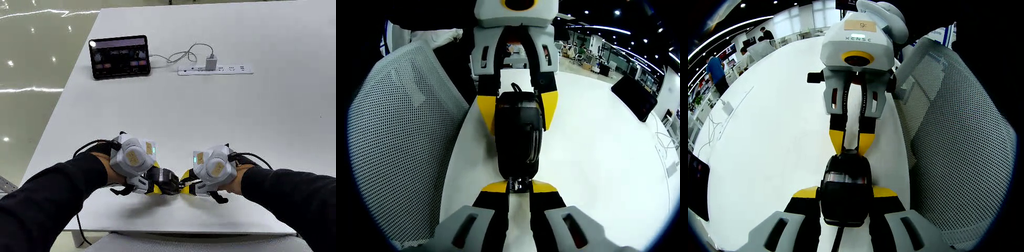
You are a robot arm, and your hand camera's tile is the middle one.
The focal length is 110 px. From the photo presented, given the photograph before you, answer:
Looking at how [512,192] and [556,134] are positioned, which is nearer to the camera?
[512,192]

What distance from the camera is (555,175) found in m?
0.132

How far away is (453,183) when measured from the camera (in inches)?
4.76

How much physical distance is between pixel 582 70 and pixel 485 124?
14.235 ft

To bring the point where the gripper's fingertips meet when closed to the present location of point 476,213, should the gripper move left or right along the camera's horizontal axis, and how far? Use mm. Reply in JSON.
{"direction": "left", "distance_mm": 28}

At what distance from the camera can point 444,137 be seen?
175 millimetres

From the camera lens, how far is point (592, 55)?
306.9 centimetres

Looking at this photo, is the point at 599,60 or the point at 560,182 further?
the point at 599,60

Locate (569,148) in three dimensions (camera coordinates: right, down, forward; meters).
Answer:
(0.084, 0.031, 0.160)

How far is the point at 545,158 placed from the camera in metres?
0.150

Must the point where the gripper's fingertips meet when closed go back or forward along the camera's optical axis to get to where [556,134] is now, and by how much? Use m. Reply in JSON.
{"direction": "forward", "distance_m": 0.055}

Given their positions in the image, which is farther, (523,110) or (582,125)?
(582,125)

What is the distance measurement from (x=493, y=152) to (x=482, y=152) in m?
0.018

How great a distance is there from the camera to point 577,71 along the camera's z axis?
2842 mm

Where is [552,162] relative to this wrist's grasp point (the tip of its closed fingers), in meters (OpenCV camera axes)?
(0.047, -0.016, 0.021)

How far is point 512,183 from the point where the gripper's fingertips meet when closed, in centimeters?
1.6

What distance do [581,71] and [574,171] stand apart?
404.6 cm

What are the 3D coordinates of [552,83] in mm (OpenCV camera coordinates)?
(40, -50, 110)

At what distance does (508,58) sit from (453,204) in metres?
0.999

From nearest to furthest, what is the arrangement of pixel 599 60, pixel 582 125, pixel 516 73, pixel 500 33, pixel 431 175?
pixel 500 33 < pixel 431 175 < pixel 582 125 < pixel 516 73 < pixel 599 60

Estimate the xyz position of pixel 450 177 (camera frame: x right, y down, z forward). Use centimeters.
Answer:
(-9.2, 6.8, 12.6)

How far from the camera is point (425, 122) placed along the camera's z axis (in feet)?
0.457

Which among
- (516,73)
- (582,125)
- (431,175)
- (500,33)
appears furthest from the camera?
(516,73)

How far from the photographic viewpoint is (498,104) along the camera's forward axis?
10.3 centimetres

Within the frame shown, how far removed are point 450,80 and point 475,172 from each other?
194 millimetres

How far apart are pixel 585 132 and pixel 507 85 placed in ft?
0.794

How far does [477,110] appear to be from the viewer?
22.4 cm
